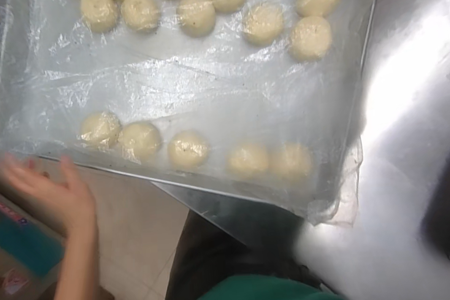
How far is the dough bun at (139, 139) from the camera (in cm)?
45.4
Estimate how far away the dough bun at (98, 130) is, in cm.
45.8
